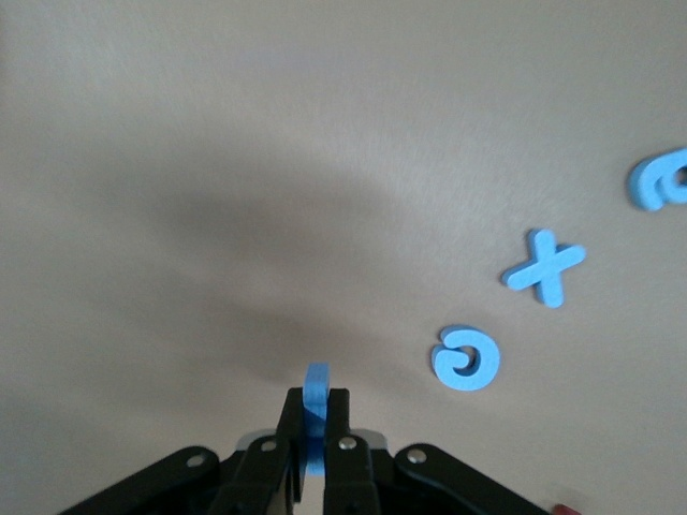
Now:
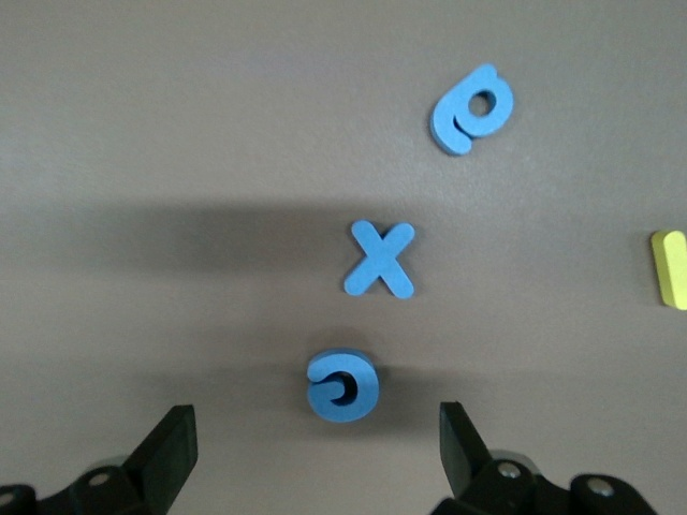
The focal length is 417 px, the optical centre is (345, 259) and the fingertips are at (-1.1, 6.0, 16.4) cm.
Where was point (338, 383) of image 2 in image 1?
[465, 355]
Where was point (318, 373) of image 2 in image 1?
[453, 341]
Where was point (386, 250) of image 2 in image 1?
[555, 263]
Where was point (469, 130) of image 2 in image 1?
[668, 193]
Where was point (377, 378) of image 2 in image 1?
[499, 363]
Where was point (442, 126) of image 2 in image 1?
[646, 182]
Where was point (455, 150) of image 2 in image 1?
[649, 205]
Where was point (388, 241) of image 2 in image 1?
[559, 256]
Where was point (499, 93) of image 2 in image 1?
out of view
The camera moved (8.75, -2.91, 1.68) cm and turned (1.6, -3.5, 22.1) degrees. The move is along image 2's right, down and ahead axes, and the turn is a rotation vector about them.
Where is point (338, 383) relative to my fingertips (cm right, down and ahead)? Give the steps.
In image 1: (465, 355)
Lens distortion: small
Without the rotation = (465, 355) rotated by (-1.6, 3.5, -22.1) degrees = (524, 311)
Disparity in x = 524 − 338 = 186 px
Pixels from centre = 524 − 345 = 179 px
Depth = (focal length × move right − pixels from centre × move ahead) / disparity = (417 × 8.75 − 179 × 1.68) / 186 = (3648.75 − 300.72) / 186 = 3348.03 / 186 = 18.0 cm
Right of the camera = (x − centre x) × depth / focal length = (338 − 345) × 18.0 / 417 = -0.3 cm
Down from the camera = (y − centre y) × depth / focal length = (383 − 259) × 18.0 / 417 = 5.4 cm
From the fingertips = (right, down, depth) − fingertips = (-0.3, 5.4, 18.0) − (-1.1, 6.0, 16.4) = (0.8, -0.6, 1.6) cm
Between the fingers? no
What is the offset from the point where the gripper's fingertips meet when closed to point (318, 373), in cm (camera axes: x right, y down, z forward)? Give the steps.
In image 1: (453, 341)
Lens distortion: small
Without the rotation = (453, 341) rotated by (-1.6, 3.5, -22.1) degrees = (507, 302)
Disparity in x = 507 − 318 = 189 px
Pixels from centre = 507 − 345 = 162 px
Depth = (focal length × move right − pixels from centre × move ahead) / disparity = (417 × 8.75 − 162 × 1.68) / 189 = (3648.75 − 272.16) / 189 = 3376.59 / 189 = 17.9 cm
Right of the camera = (x − centre x) × depth / focal length = (318 − 345) × 17.9 / 417 = -1.2 cm
Down from the camera = (y − centre y) × depth / focal length = (373 − 259) × 17.9 / 417 = 4.9 cm
From the fingertips = (right, down, depth) − fingertips = (-1.2, 4.9, 17.9) − (-1.1, 6.0, 16.4) = (-0.1, -1.1, 1.5) cm
Between the fingers? no
